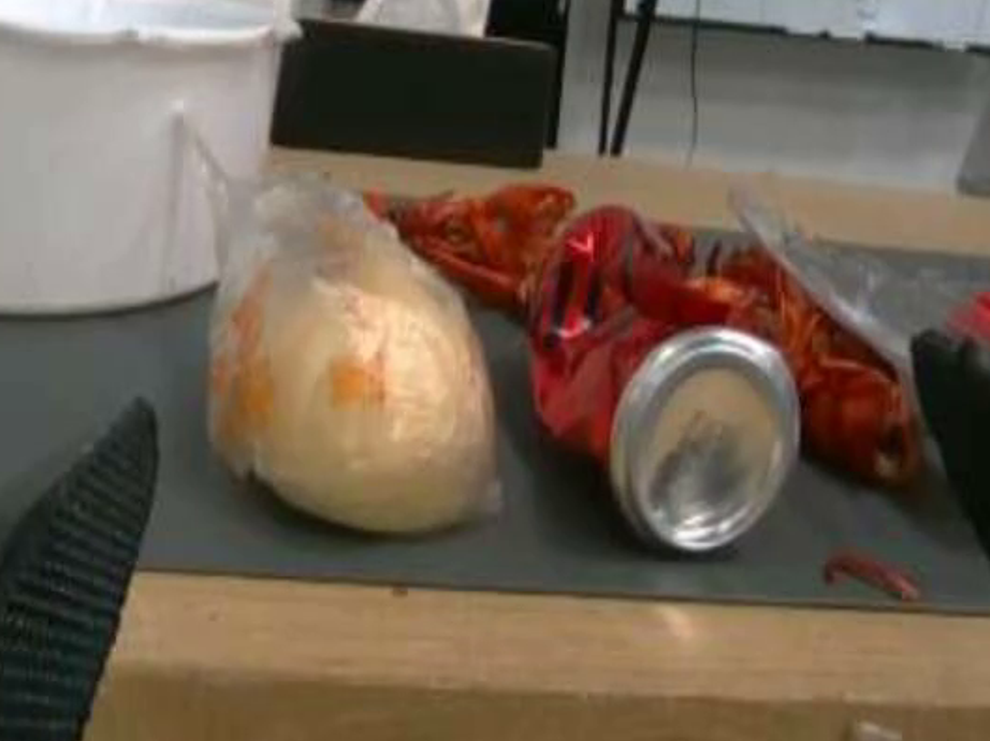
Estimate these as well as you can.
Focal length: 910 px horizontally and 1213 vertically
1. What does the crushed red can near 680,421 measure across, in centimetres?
Close to 5.4 centimetres.
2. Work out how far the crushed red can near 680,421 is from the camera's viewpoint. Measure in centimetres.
Roughly 24.2 centimetres.
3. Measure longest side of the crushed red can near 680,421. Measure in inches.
Estimated 4.4 inches.
